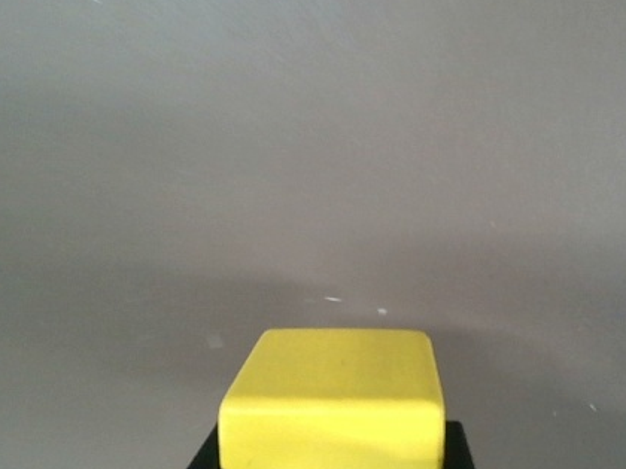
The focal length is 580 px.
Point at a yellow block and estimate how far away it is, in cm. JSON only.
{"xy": [333, 413], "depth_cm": 12.4}
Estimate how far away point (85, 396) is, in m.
0.25
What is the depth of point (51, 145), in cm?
22.9
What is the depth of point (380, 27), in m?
0.21
